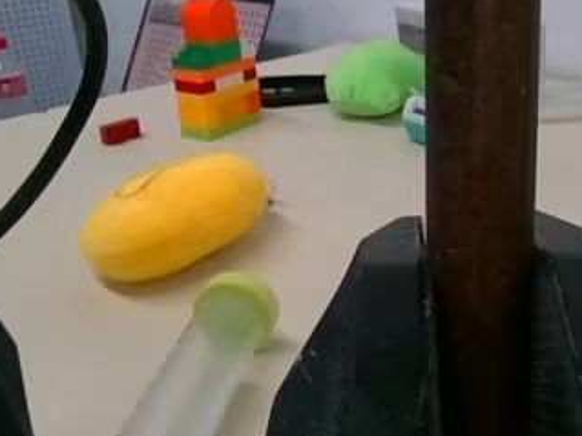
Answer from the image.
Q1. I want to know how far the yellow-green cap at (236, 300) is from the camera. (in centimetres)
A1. 30.9 cm

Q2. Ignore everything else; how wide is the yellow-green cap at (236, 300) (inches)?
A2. 1.4 in

